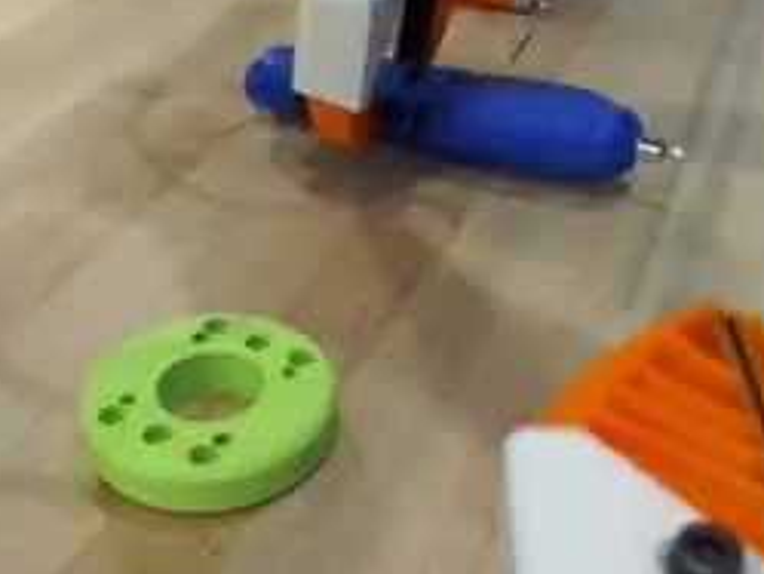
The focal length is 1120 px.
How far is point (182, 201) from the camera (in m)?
0.528
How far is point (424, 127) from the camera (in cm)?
55.1
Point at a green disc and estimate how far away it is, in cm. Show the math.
Pixel: (210, 397)
Opposite edges: (81, 412), (332, 412)
Size in pixels = 332 - 81 = 251 px
Actual size ~ 8.5 cm
Depth = focal length * actual size / size in pixels = 1120 * 8.5 / 251 = 37.9 cm
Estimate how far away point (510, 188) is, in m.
0.552
